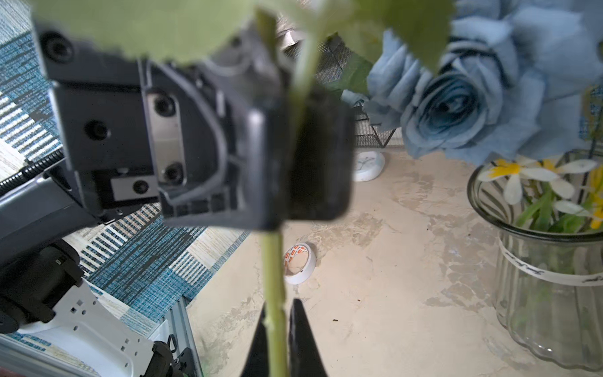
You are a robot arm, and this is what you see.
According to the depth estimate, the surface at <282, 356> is 7.0 cm from the camera.
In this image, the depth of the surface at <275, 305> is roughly 7.0 cm.
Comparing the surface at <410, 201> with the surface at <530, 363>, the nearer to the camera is the surface at <530, 363>.
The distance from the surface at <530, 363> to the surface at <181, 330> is 72.5 cm.
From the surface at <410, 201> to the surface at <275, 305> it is 51.0 cm.
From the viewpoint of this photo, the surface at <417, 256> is 41.9 cm away.
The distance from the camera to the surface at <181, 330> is 62.7 cm.
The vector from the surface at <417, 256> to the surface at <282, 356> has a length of 41.5 cm.
